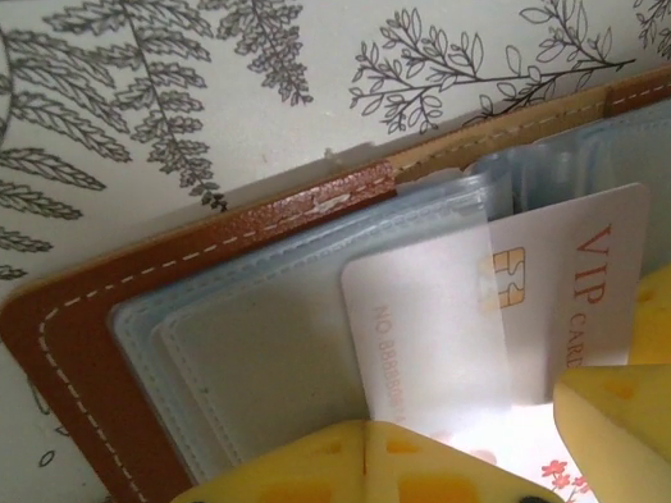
Prompt: Is the card seen at (552, 289) more than 4 cm from where the picture was taken?
Response: Yes

Prompt: Is the spot at pixel (323, 269) more than 10 cm from where the picture was taken?
Response: No

Prompt: Is the spot at pixel (333, 316) more than 4 cm from where the picture was taken?
Response: Yes

